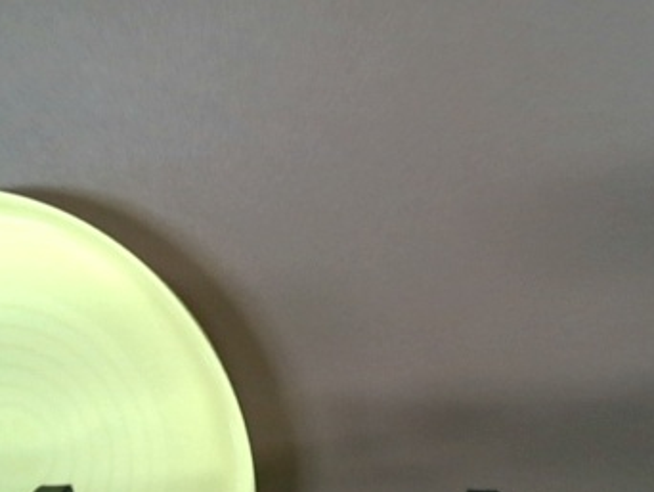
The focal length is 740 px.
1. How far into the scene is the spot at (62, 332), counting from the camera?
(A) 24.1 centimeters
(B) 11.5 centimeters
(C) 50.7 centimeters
A
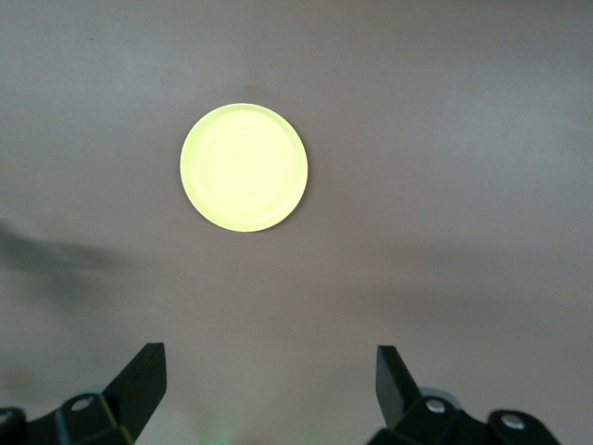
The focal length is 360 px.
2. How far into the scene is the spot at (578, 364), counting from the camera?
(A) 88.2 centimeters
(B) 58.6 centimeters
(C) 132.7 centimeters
B
